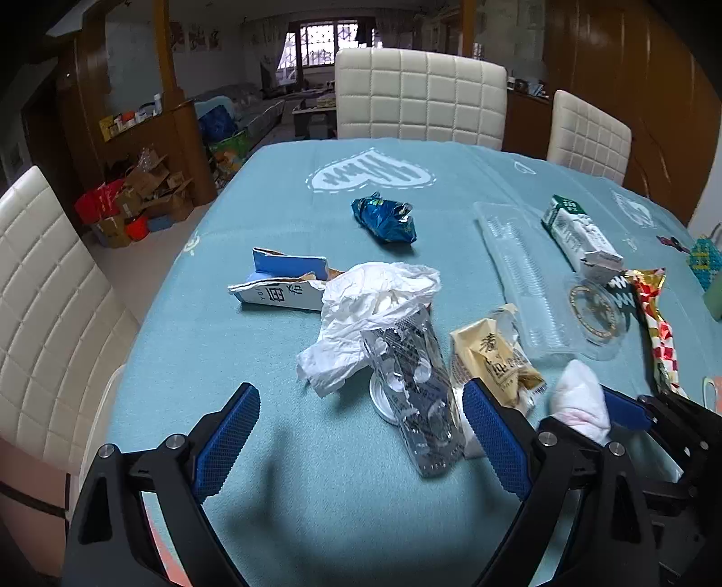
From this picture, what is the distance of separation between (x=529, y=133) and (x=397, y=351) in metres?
2.214

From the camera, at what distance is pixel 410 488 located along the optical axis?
11.7cm

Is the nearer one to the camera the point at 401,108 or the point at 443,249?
the point at 443,249

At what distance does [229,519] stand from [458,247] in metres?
0.265

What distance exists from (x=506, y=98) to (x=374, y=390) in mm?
695

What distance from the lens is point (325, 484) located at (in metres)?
0.119

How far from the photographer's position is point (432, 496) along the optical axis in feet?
0.372

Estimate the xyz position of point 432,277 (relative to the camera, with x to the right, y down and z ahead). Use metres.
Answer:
(0.037, -0.016, 0.141)

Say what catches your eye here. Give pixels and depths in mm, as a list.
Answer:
- foil pack (415,393): 105 mm

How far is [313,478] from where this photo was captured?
0.121 metres

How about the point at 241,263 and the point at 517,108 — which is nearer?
the point at 241,263

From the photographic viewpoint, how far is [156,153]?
4.686 feet

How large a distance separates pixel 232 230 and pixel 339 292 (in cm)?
18.4

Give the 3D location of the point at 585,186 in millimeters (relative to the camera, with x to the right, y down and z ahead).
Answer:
(455, -245, 386)

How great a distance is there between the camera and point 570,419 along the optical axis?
0.107 meters

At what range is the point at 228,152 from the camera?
1940 mm

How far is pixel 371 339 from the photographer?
111 millimetres

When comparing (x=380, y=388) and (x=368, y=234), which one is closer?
(x=380, y=388)
